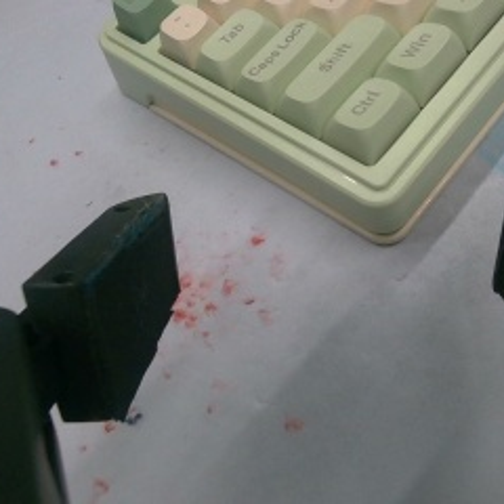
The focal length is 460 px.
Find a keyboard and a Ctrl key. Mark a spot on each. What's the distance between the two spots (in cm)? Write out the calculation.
Keyboard: pixel (351, 93), depth: about 13.0 cm
Ctrl key: pixel (372, 118), depth: about 11.9 cm
Gap in the image plane: about 1.2 cm
Depth gap = 13.0 - 11.9 = 1.1 cm
Distance = sqrt(gap in the image plane^2 + depth gap^2) = sqrt(1.2^2 + 1.1^2) = 1.6 cm
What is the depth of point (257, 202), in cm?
15.5
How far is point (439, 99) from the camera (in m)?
0.13
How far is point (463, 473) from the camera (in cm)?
10.3
